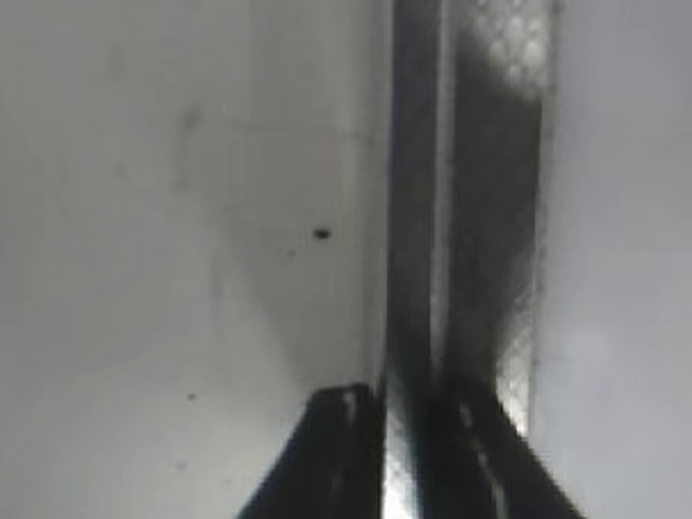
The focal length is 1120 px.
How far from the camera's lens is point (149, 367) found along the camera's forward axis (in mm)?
122

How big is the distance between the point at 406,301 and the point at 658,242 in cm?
2.7

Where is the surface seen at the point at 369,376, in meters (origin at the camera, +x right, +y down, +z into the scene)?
(0.003, 0.013, 0.121)

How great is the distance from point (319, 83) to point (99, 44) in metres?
0.022

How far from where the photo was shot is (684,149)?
0.112 metres

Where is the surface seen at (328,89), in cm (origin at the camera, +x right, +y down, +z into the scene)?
(-0.2, -1.7, 10.9)

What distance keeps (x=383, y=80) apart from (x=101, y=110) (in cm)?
2.8

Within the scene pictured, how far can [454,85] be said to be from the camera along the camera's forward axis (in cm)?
10.6

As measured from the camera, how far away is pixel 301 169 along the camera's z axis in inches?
4.43

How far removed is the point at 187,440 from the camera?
12.5cm

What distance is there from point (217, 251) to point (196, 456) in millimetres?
24

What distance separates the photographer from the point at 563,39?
10.7cm

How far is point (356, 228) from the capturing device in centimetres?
11.5

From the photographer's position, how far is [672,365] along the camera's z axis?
122mm

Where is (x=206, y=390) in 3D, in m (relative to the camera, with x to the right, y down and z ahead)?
(-0.015, 0.014, 0.122)

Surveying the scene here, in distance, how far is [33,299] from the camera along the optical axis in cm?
11.8

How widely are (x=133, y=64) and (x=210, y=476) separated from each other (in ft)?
0.154

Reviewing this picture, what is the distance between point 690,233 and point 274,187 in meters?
0.043
